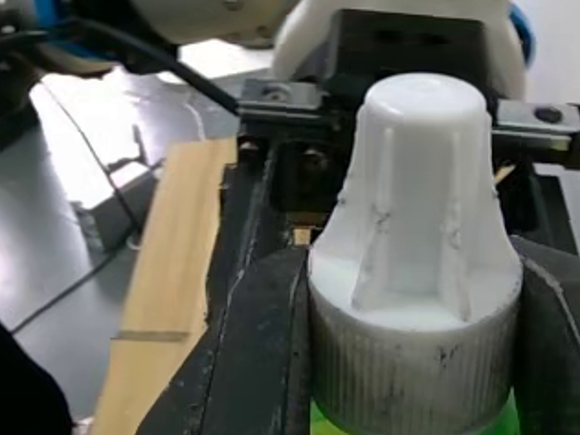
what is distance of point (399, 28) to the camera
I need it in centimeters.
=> Point (399, 28) sits about 15.0 centimeters away.
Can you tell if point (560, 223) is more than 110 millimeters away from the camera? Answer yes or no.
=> yes
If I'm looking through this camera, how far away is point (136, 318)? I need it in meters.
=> Point (136, 318) sits about 0.462 meters away.
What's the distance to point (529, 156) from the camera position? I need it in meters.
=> 0.139 meters.
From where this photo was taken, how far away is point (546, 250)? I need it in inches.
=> I'd estimate 3.4 inches.
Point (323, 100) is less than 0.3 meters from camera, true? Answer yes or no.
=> yes
